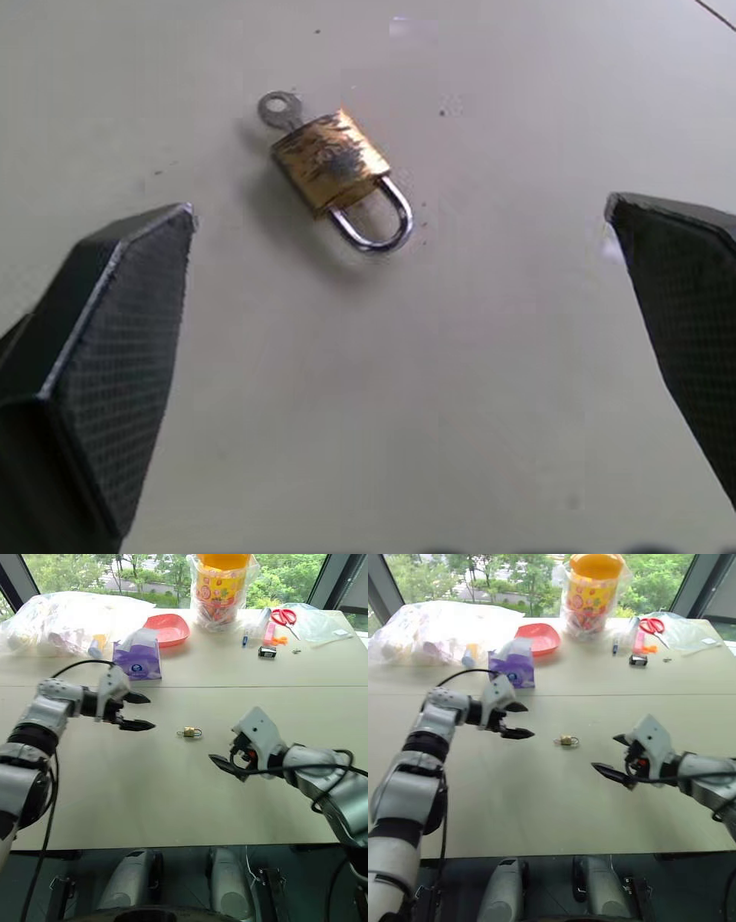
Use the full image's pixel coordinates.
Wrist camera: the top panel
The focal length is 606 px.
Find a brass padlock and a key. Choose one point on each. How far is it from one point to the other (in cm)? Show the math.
Brass padlock: at (338, 161), depth ≈ 15.6 cm
Key: at (279, 107), depth ≈ 17.7 cm
Gap in the image plane ≈ 2.4 cm
Depth gap = 17.7 - 15.6 = 2.1 cm
Distance = sqrt(gap in the image plane^2 + depth gap^2) = sqrt(2.4^2 + 2.1^2) = 3.2 cm
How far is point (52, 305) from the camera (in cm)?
6.7
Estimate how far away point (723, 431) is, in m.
0.071
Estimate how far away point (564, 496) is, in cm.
11.4
